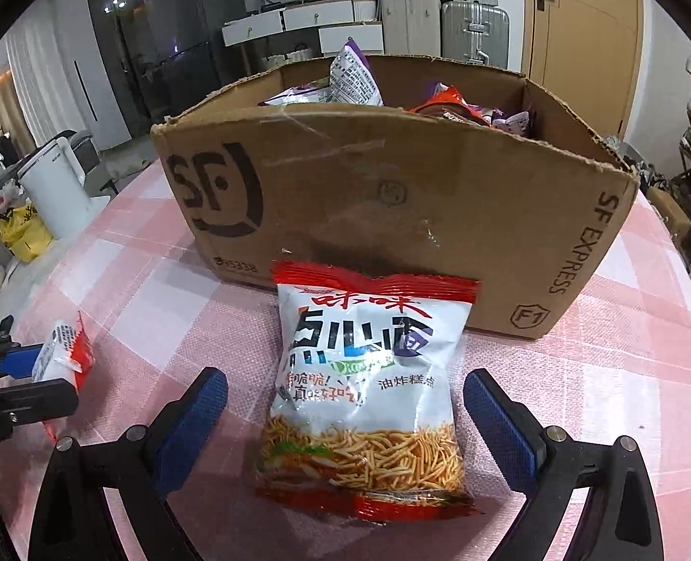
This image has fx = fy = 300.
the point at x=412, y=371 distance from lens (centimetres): 10.3
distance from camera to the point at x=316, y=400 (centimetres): 9.3
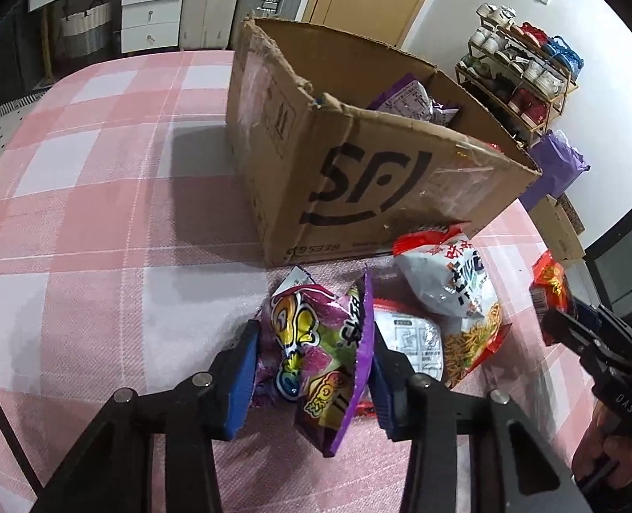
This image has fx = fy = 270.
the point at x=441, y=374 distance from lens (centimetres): 15.7
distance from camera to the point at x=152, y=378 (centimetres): 12.4
